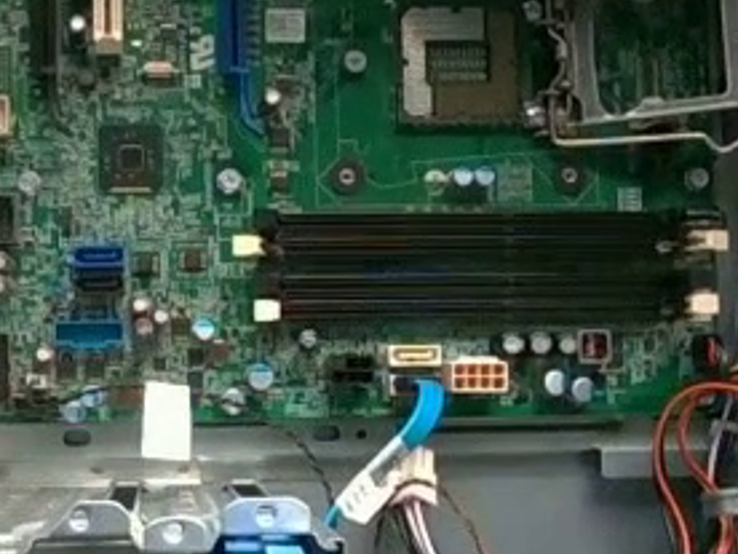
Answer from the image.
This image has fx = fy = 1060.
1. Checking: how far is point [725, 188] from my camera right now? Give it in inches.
That's 15.5 inches.
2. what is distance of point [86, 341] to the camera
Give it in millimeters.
Depth: 331 millimeters.
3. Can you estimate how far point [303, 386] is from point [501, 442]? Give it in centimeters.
7.2 centimeters
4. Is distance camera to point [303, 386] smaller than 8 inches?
No
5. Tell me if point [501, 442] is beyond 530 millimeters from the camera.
No
